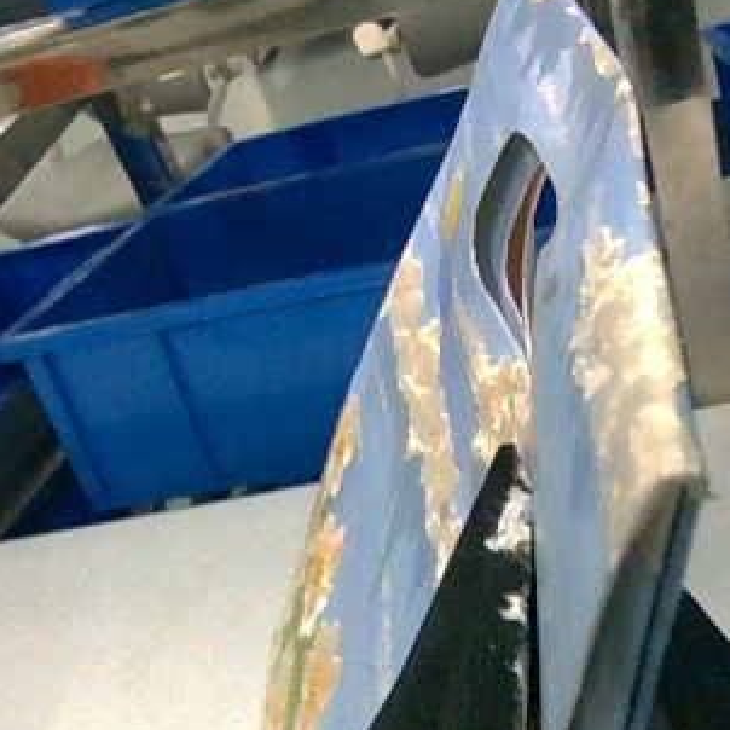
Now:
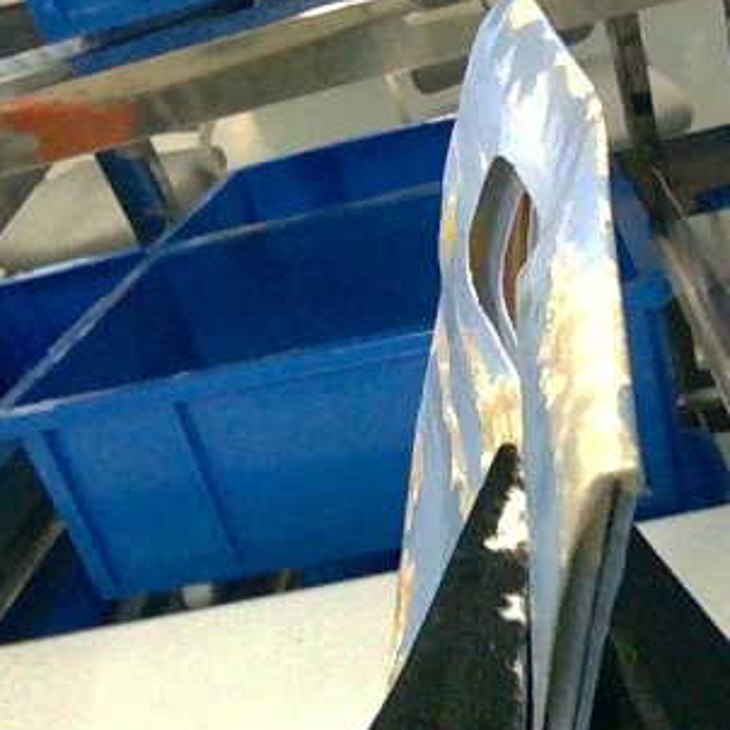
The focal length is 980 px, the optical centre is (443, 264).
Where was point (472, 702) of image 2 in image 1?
on the gripper
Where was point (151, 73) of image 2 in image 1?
[135, 32]
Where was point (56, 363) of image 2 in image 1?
[57, 301]
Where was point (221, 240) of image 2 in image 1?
[214, 200]
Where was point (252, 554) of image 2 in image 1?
[226, 468]
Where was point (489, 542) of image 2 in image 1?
on the gripper
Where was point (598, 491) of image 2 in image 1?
on the gripper
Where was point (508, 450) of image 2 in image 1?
on the gripper
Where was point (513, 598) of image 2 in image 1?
on the gripper
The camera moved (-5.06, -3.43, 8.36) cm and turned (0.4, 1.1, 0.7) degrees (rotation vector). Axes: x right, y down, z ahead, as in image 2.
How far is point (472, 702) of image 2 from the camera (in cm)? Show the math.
Same point in image 1: it moves with the camera, so can't triangulate
Depth: about 6.5 cm
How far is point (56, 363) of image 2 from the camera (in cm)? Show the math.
Same point in image 1: (57, 301)
Lens distortion: small
Corrected for the turn = (57, 301) rotated by (-0.4, -1.1, -0.7) degrees = (36, 313)
Parallax in y = 313 - 363 = -50 px
Pixels from centre = 313 - 264 = 49 px
Depth = (focal length * move down - pixels from centre * move ahead) / parallax = (980 * (-3.43) - 49 * 8.36) / (-50) = (-3361.4 - 409.64) / (-50) = -3771.04 / (-50) = 75.4 cm
